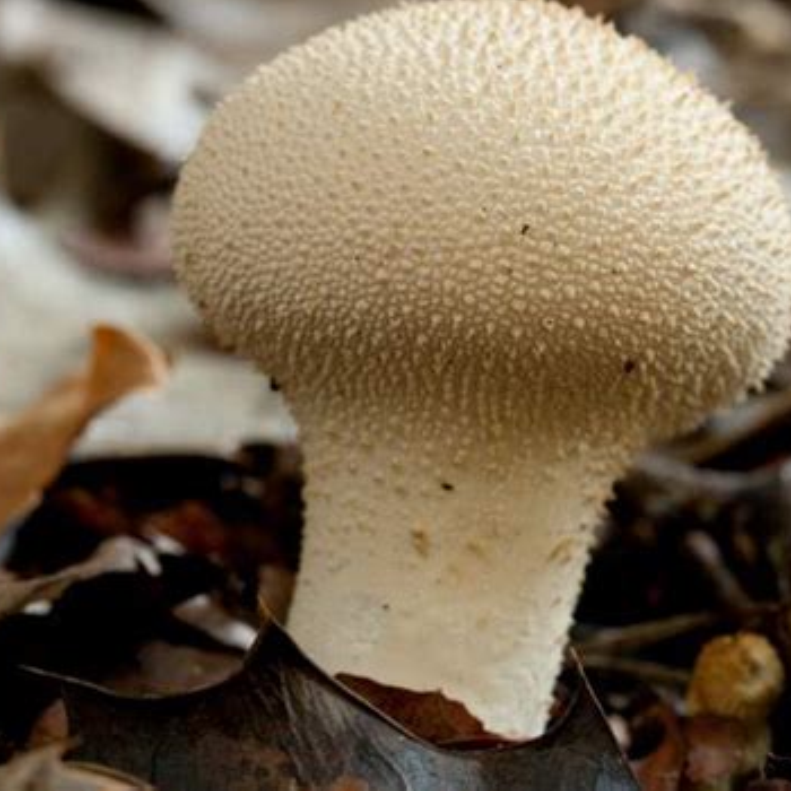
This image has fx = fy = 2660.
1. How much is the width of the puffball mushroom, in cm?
4.4 centimetres.
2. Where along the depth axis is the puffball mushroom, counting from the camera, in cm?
18.7 centimetres.
